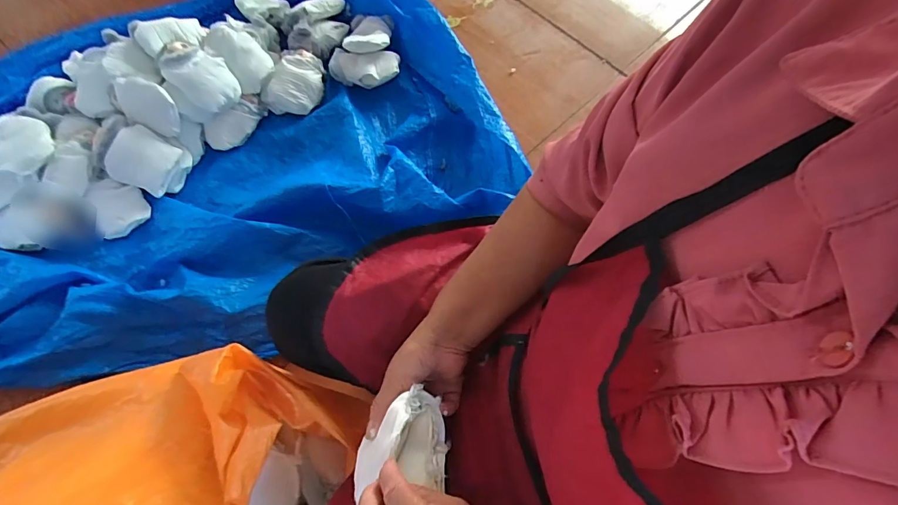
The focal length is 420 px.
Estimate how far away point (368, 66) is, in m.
1.073
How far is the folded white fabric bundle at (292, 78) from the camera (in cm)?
107.8
